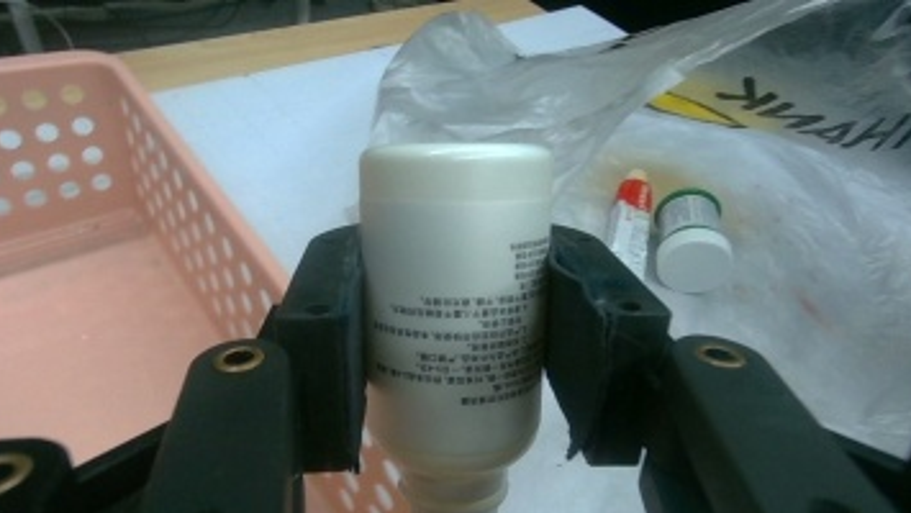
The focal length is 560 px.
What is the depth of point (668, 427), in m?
0.07
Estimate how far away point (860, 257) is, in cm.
38.3
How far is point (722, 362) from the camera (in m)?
0.07
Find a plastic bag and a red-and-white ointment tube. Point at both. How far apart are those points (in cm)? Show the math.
Plastic bag: pixel (822, 311), depth ≈ 34.3 cm
Red-and-white ointment tube: pixel (630, 214), depth ≈ 35.2 cm
Offset across the image ≈ 13.2 cm
Depth offset = 35.2 - 34.3 = 0.9 cm
Straight-line distance = √(offset across the image² + depth offset²) = √(13.2² + 0.9²) = 13.2 cm
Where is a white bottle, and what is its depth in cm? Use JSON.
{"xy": [455, 198], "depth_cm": 8.8}
